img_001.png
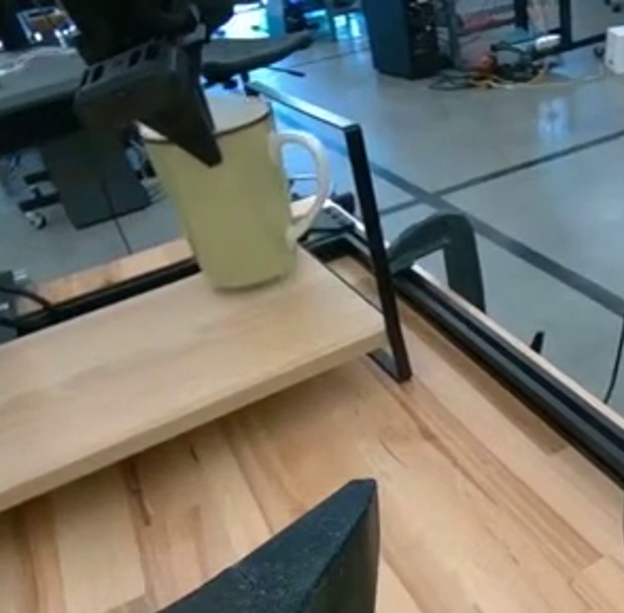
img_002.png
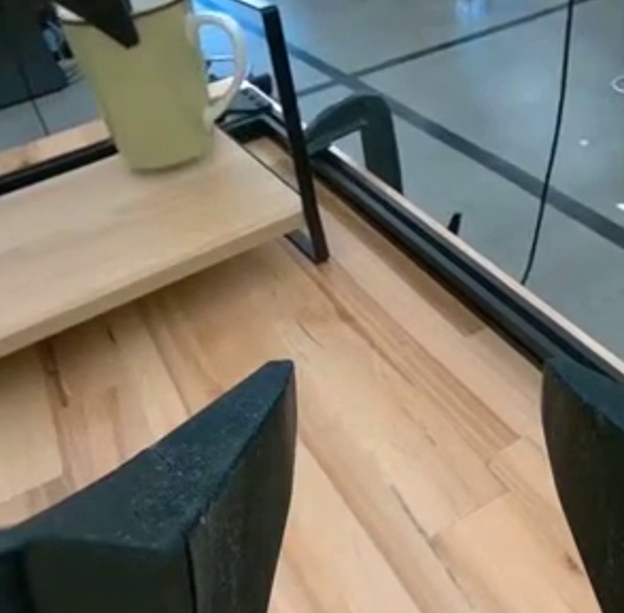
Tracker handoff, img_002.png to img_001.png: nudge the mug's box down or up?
down

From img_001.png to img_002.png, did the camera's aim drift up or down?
down

